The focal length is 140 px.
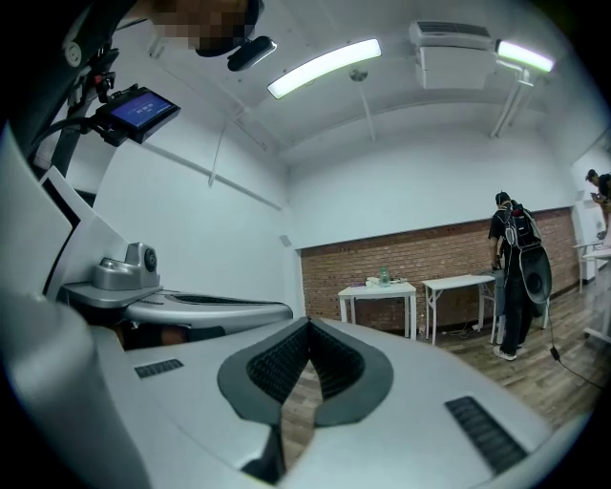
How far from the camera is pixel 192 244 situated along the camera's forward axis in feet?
3.710

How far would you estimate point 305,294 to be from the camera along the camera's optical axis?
2360mm

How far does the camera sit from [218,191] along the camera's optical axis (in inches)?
55.59

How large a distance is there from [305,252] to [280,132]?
2.076m

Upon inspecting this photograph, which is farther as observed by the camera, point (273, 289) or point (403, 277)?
point (273, 289)

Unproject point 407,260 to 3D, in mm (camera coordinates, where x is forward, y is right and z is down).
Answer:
(1699, 1279, 184)

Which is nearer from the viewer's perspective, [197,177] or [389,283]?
[197,177]

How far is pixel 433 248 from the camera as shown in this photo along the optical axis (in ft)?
5.056

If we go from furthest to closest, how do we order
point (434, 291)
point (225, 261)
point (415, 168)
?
point (415, 168) → point (225, 261) → point (434, 291)

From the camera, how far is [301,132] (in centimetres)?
202.3

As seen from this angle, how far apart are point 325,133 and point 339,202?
46.27 inches

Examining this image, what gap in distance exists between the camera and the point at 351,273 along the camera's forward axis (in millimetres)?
2038

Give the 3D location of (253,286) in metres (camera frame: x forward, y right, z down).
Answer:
(1.700, -0.713, 0.496)

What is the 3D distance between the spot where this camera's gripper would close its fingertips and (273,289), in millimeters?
2043

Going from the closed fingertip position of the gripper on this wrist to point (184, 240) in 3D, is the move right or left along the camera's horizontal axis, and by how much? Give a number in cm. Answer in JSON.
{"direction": "left", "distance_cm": 114.5}

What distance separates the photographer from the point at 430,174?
1.505 meters

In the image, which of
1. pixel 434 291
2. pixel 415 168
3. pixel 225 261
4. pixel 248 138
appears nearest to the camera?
pixel 434 291

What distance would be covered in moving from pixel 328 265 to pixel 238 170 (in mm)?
1874

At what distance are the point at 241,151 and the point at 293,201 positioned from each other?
1183 mm

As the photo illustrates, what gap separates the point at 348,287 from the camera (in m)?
1.847

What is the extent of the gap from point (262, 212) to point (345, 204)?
122.0 cm

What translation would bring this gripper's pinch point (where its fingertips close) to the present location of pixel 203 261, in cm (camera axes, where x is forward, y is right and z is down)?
(110.8, -103.2, 9.1)

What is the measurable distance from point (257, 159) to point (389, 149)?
204.5cm

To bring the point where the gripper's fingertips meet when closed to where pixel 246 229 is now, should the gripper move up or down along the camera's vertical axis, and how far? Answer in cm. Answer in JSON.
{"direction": "up", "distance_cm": 26.4}

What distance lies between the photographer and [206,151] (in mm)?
1263

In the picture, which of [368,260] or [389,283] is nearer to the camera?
[389,283]

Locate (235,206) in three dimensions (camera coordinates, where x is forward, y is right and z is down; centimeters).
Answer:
(160.6, -91.5, -48.3)
